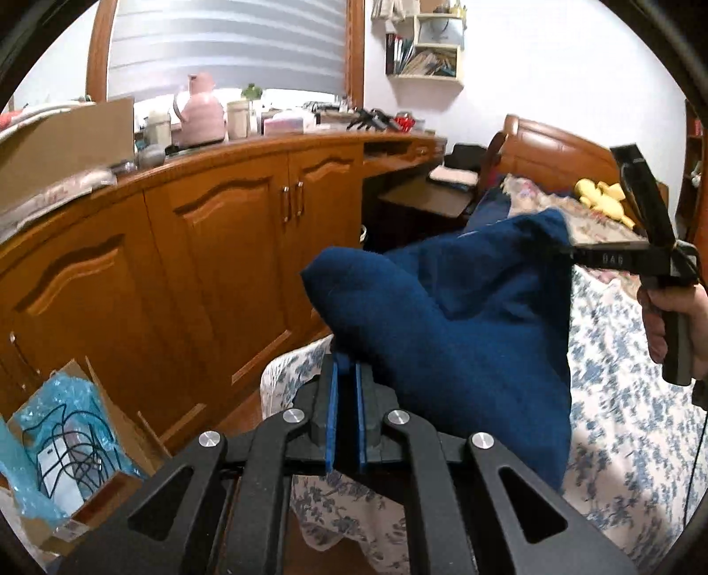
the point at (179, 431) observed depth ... 22.6 in
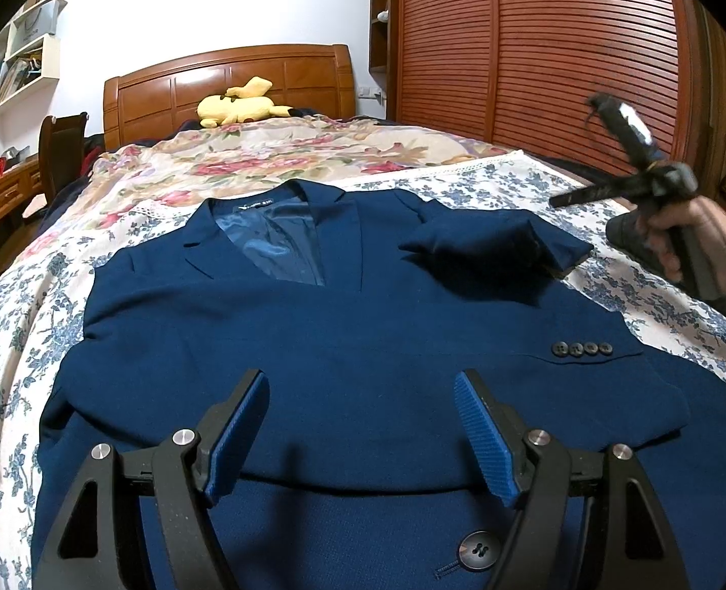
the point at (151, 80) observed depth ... 40.0 in
